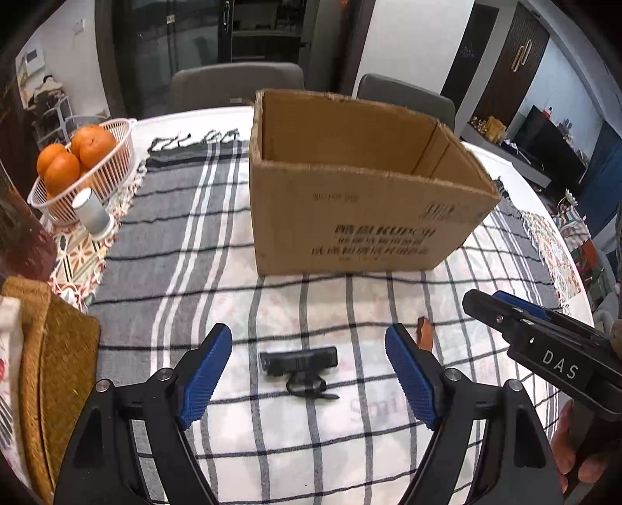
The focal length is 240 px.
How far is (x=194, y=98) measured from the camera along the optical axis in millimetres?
457

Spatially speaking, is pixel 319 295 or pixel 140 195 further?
pixel 140 195

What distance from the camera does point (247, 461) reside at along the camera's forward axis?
16.1 cm

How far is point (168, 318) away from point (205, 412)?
10.6 centimetres

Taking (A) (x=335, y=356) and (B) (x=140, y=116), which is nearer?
(A) (x=335, y=356)

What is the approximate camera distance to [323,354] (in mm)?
203

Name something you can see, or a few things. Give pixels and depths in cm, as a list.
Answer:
- cardboard box [350, 217]: 18.3 cm
- black clip [299, 365]: 19.6 cm

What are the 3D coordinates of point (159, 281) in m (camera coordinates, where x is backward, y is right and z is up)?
(-0.239, -0.174, -0.020)

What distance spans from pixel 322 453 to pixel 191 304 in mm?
202

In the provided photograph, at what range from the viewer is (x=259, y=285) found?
0.256m

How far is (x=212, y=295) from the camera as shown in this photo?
242mm

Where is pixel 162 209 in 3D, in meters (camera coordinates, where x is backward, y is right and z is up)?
(-0.292, -0.210, 0.078)

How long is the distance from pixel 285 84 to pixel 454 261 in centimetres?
55.3

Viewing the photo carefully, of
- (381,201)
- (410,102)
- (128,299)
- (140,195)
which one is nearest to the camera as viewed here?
(381,201)

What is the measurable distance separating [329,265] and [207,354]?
0.181 metres

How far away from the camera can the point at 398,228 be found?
0.660ft

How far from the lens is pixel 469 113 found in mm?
1885

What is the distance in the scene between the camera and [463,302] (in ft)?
0.462
